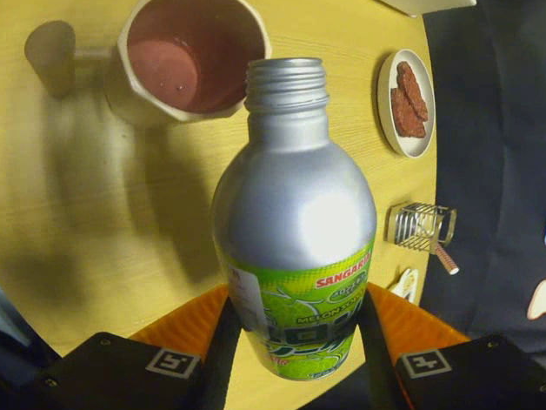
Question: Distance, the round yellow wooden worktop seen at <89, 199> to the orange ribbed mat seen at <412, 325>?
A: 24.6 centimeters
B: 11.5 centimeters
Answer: A

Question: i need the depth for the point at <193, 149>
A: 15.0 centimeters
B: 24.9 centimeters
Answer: B

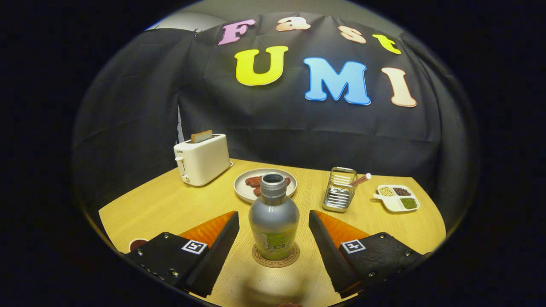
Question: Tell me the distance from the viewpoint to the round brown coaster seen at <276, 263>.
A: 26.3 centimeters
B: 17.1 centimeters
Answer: B

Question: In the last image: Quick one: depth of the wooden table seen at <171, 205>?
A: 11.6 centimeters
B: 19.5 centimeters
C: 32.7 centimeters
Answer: C

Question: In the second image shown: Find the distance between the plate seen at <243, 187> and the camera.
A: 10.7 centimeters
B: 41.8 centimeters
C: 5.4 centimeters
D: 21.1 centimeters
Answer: B

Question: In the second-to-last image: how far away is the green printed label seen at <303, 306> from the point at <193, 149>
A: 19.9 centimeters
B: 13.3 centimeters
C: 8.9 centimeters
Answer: A

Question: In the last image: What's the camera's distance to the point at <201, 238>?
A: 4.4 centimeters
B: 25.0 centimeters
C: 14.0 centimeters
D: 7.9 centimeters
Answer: D

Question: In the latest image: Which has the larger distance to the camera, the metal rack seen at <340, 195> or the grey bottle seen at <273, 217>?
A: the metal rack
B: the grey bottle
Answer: A

